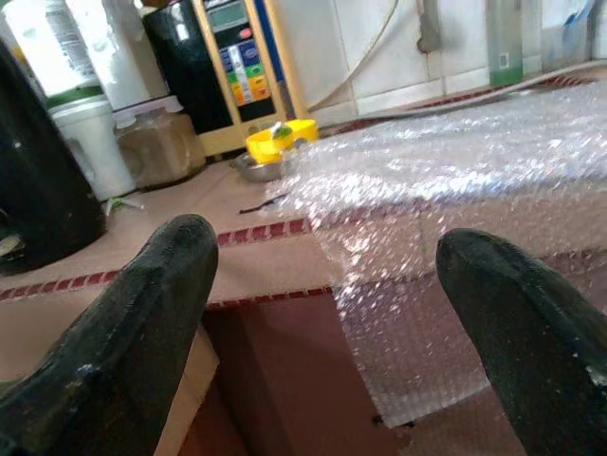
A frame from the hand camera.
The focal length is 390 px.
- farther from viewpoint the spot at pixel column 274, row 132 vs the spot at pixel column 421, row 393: the spot at pixel column 274, row 132
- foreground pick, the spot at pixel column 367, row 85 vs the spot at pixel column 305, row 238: the spot at pixel column 305, row 238
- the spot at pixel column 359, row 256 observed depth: 14.2in
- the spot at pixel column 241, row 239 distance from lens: 15.3in
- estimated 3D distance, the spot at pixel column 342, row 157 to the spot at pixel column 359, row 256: 4.8in
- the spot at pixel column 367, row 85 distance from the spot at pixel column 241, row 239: 23.1in
